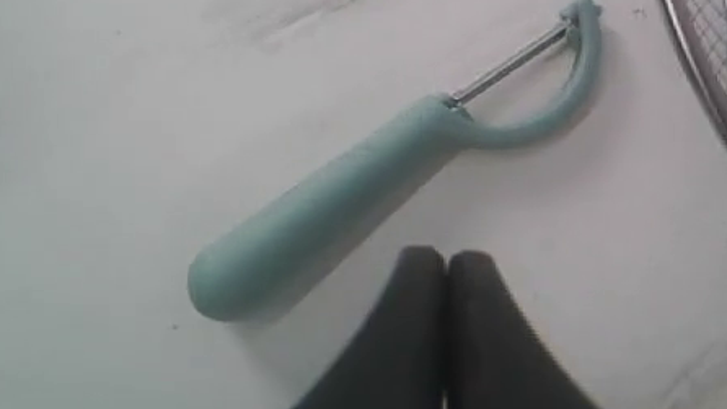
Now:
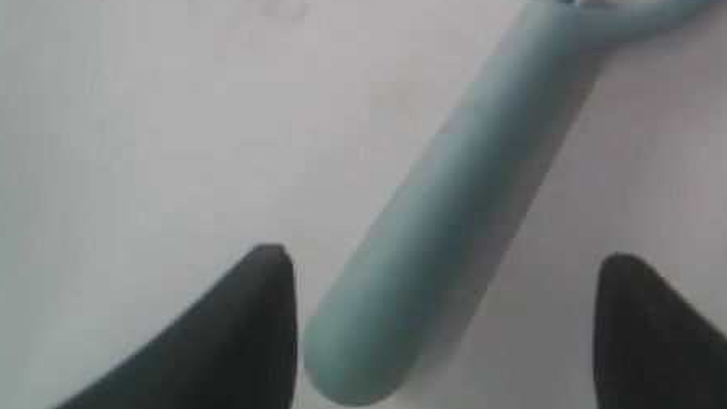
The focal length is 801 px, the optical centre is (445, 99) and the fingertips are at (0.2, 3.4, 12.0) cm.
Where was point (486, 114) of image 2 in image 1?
[376, 154]
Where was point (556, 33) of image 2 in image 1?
[436, 122]
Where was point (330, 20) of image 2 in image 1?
[292, 61]
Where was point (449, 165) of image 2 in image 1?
[341, 176]
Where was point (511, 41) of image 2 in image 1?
[405, 117]
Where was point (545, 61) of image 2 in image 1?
[422, 136]
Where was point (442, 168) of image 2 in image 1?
[336, 176]
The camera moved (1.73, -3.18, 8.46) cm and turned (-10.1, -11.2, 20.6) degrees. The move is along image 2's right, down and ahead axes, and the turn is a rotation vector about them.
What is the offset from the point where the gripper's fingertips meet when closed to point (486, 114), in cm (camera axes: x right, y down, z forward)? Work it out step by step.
Match in image 1: (376, 154)
Lens distortion: small
Without the rotation = (376, 154) rotated by (10.1, 11.2, -20.6) degrees = (529, 8)
Parallax in y = 8 - 114 = -106 px
Pixels from centre = 8 - 99 = -91 px
Depth = (focal length × move down - pixels from centre × move ahead) / parallax = (801 × (-3.18) - (-91) × 8.46) / (-106) = (-2547.18 - (-769.86)) / (-106) = -1777.32 / (-106) = 16.8 cm
Right of the camera = (x - centre x) × depth / focal length = (486 - 445) × 16.8 / 801 = 0.9 cm
Down from the camera = (y - centre y) × depth / focal length = (114 - 99) × 16.8 / 801 = 0.3 cm
From the fingertips = (right, down, depth) - fingertips = (0.9, 0.3, 16.8) - (0.2, 3.4, 12.0) = (0.7, -3.1, 4.8) cm
Would the fingertips close on that exact spot? no
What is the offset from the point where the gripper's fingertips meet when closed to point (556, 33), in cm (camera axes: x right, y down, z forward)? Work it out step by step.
Match in image 1: (436, 122)
Lens distortion: small
Without the rotation = (436, 122) rotated by (10.1, 11.2, -20.6) degrees = (575, -45)
Parallax in y = -45 - 33 = -78 px
Pixels from centre = -45 - 99 = -144 px
Depth = (focal length × move down - pixels from centre × move ahead) / parallax = (801 × (-3.18) - (-144) × 8.46) / (-78) = (-2547.18 - (-1218.24)) / (-78) = -1328.94 / (-78) = 17.0 cm
Right of the camera = (x - centre x) × depth / focal length = (556 - 445) × 17.0 / 801 = 2.4 cm
Down from the camera = (y - centre y) × depth / focal length = (33 - 99) × 17.0 / 801 = -1.4 cm
From the fingertips = (right, down, depth) - fingertips = (2.4, -1.4, 17.0) - (0.2, 3.4, 12.0) = (2.2, -4.8, 5.0) cm
Would the fingertips close on that exact spot? no
